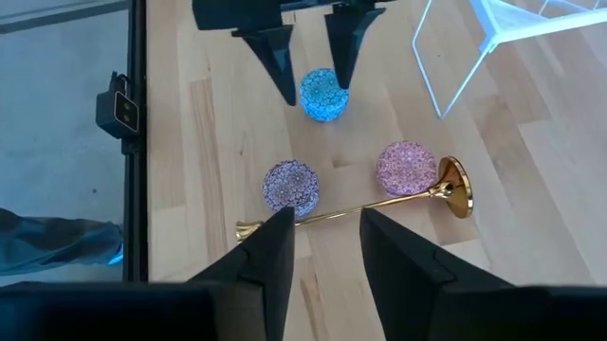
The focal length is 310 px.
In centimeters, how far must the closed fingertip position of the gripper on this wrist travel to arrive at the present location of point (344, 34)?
24.0

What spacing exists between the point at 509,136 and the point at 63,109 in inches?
68.16

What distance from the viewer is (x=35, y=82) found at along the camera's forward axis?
1480 millimetres

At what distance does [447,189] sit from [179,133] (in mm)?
338

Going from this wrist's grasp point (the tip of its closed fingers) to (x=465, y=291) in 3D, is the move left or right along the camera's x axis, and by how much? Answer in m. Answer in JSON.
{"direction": "right", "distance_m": 0.018}

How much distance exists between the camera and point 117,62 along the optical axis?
58.69 inches

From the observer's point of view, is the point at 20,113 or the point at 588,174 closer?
the point at 588,174

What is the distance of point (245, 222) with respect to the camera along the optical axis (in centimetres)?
36.5

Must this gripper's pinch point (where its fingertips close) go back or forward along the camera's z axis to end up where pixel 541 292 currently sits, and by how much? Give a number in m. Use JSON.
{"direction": "back", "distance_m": 0.073}

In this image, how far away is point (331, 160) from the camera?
1.261 ft

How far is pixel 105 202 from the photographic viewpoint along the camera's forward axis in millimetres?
1240

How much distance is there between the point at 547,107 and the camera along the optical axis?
1.274 feet

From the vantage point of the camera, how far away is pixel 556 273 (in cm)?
32.2

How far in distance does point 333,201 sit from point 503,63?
0.992ft

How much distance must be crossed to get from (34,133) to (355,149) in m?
1.623

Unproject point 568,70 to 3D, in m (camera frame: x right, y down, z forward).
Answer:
(0.353, -0.131, 0.404)

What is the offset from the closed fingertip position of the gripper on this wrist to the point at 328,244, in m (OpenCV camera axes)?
(0.019, 0.067, 0.240)

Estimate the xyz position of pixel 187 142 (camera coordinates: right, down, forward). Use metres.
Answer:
(-0.153, -0.036, 0.409)

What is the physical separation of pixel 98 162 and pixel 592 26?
1.558m

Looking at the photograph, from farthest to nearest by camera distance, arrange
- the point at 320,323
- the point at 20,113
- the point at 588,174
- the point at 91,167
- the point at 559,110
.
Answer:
the point at 20,113 > the point at 91,167 > the point at 559,110 > the point at 588,174 > the point at 320,323

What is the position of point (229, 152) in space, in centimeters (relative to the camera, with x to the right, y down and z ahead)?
(-9.4, -2.2, 39.9)

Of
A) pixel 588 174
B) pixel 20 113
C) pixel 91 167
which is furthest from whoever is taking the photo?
pixel 20 113

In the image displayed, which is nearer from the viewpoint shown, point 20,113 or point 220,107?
point 220,107

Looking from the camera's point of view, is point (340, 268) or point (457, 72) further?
point (457, 72)

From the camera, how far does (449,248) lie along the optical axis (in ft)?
1.111

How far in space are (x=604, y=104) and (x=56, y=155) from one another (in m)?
1.733

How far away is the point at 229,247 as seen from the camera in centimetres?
35.7
